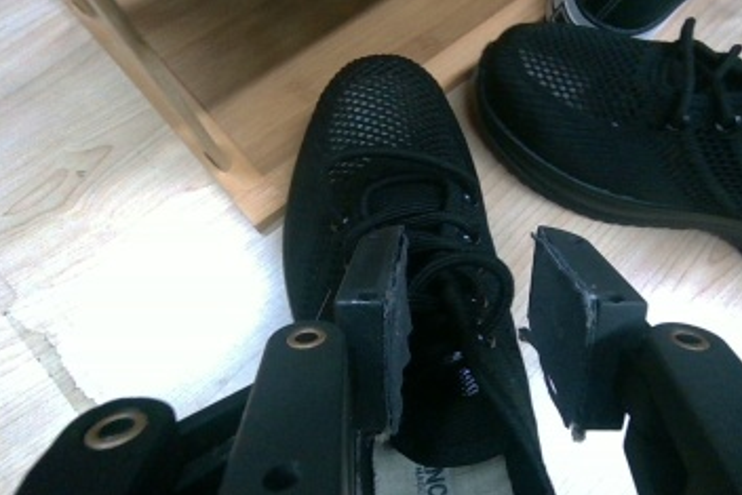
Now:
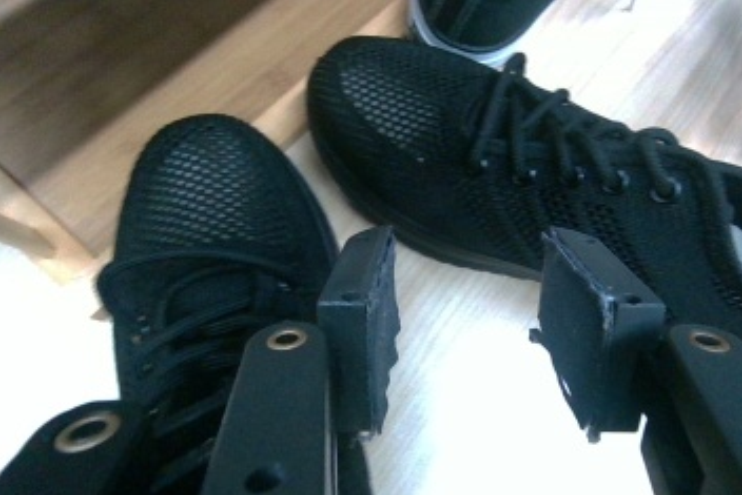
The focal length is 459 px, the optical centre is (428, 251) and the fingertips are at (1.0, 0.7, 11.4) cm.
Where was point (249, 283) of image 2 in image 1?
[439, 190]
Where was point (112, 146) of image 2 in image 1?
[281, 84]
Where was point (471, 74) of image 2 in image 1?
[643, 45]
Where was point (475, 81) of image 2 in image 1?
[650, 49]
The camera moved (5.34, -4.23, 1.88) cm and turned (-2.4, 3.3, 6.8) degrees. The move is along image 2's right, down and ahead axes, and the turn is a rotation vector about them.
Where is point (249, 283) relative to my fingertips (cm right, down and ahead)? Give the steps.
Same point in image 1: (439, 190)
Lens distortion: small
Without the rotation = (439, 190) rotated by (2.4, -3.3, -6.8) degrees = (404, 171)
Shift in x = 404 − 249 = 155 px
Pixels from centre = 404 − 428 = -24 px
Depth = (focal length × move right − pixels from centre × move ahead) / shift = (459 × 5.34 − (-24) × 1.88) / 155 = (2451.06 − (-45.12)) / 155 = 2496.18 / 155 = 16.1 cm
Right of the camera = (x − centre x) × depth / focal length = (249 − 428) × 16.1 / 459 = -6.3 cm
Down from the camera = (y − centre y) × depth / focal length = (283 − 251) × 16.1 / 459 = 1.1 cm
From the fingertips = (right, down, depth) − fingertips = (-6.3, 1.1, 16.1) − (1.0, 0.7, 11.4) = (-7.3, 0.4, 4.7) cm
Between the fingers? no
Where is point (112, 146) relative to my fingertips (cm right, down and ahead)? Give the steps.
Same point in image 1: (281, 84)
Lens distortion: small
Without the rotation = (281, 84) rotated by (2.4, -3.3, -6.8) degrees = (228, 79)
Shift in x = 228 − 112 = 116 px
Pixels from centre = 228 − 428 = -200 px
Depth = (focal length × move right − pixels from centre × move ahead) / shift = (459 × 5.34 − (-200) × 1.88) / 116 = (2451.06 − (-376)) / 116 = 2827.06 / 116 = 24.4 cm
Right of the camera ≈ -17.0 cm
Down from the camera ≈ -5.6 cm
From the fingertips = (right, down, depth) − fingertips = (-17.0, -5.6, 24.4) − (1.0, 0.7, 11.4) = (-18.0, -6.3, 13.0) cm
Between the fingers? no
